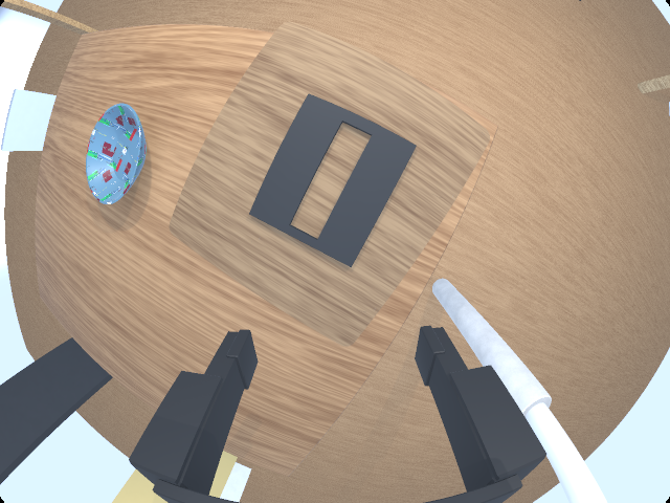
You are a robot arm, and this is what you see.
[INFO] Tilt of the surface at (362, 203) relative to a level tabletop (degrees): 0 deg
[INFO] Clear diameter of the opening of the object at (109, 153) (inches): 6.2 inches
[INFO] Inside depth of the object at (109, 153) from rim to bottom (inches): 1.7 inches
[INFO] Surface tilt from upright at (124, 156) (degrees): 90 deg
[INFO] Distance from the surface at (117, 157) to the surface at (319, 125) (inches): 14.6 inches
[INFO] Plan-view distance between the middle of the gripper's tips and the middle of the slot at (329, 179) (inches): 4.0 inches
